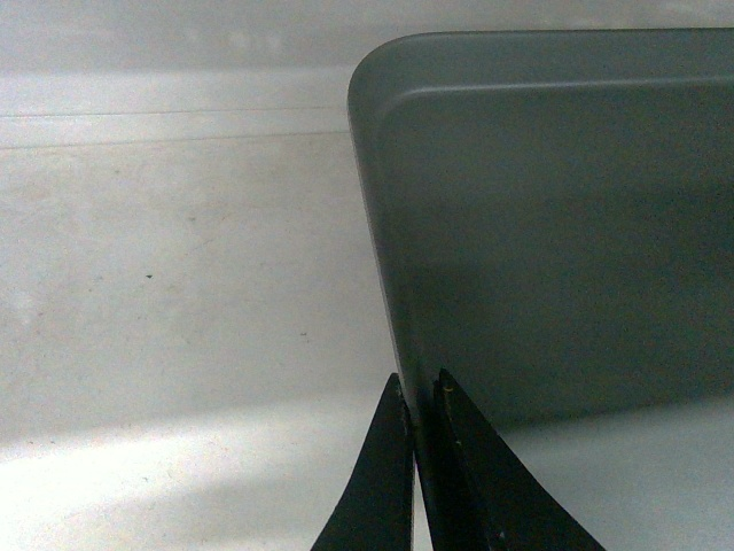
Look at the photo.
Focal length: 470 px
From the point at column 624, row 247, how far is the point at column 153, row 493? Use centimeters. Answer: about 18.9 cm
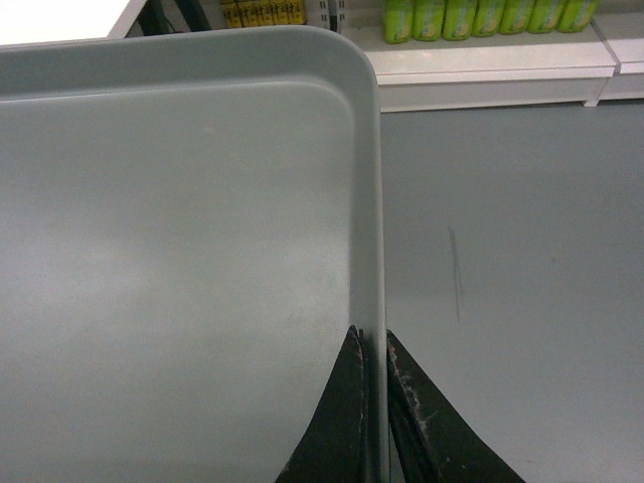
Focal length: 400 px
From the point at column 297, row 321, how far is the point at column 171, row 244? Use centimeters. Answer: about 4.6 cm
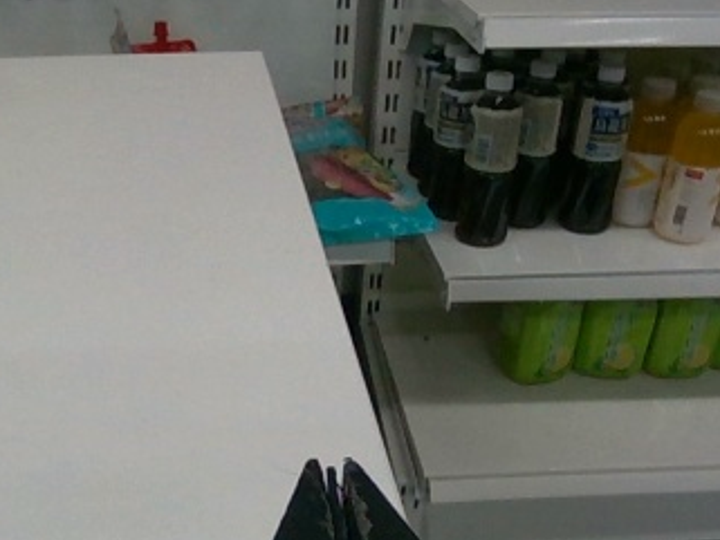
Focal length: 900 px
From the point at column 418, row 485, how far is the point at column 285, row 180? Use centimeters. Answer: about 72.1 cm
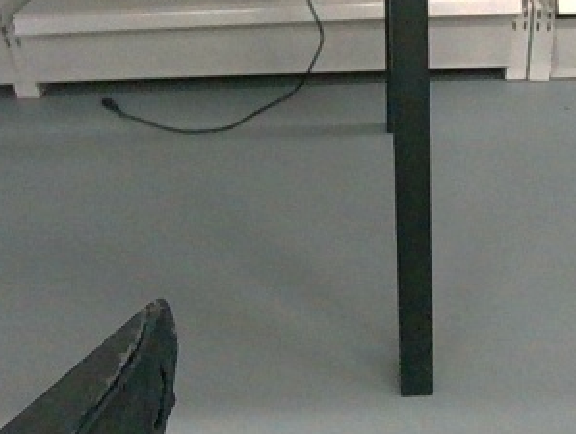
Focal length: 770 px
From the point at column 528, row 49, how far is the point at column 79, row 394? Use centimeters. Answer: about 138.4 cm
